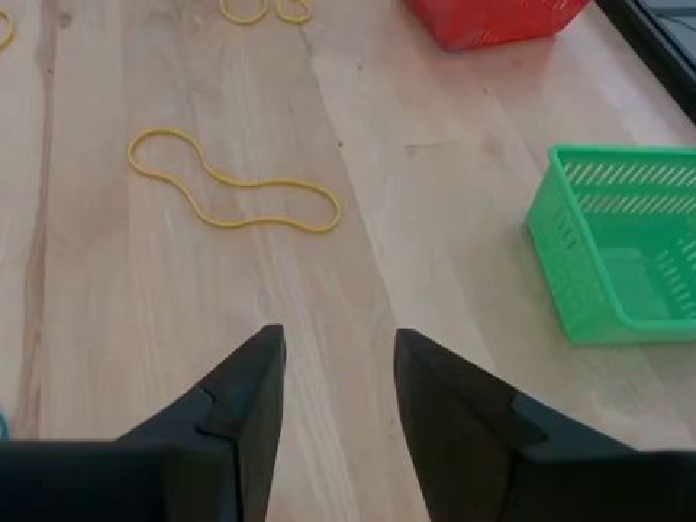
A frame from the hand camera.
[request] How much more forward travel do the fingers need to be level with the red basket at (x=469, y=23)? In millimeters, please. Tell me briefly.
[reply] 312 mm more.
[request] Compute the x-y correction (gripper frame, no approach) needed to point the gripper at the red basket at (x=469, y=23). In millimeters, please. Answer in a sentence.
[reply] Go 121 mm to the right and 103 mm up.
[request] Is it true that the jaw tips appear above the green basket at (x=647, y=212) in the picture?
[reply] No.
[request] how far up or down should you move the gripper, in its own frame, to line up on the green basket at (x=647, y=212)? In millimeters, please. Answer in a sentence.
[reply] It's 22 mm down in the gripper's frame.
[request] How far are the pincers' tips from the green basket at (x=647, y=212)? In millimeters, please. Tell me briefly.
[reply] 302 mm, roughly.
